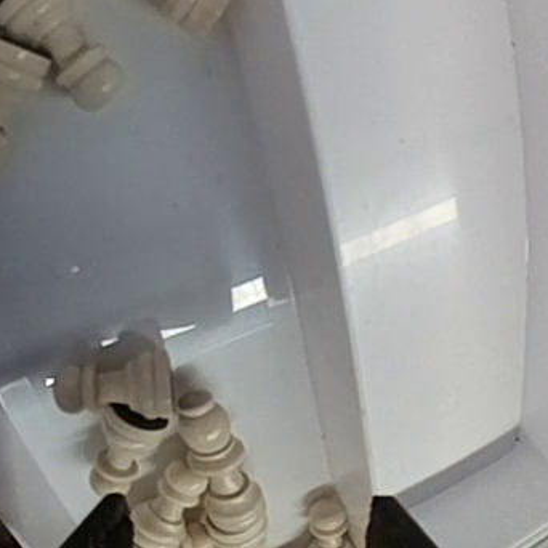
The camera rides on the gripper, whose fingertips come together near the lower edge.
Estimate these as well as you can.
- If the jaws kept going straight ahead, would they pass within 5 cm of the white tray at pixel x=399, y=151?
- No.
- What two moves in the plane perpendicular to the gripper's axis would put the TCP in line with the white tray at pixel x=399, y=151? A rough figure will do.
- Right: 0.04 m, up: 0.05 m.
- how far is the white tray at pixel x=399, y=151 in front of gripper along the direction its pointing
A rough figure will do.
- 0.07 m.
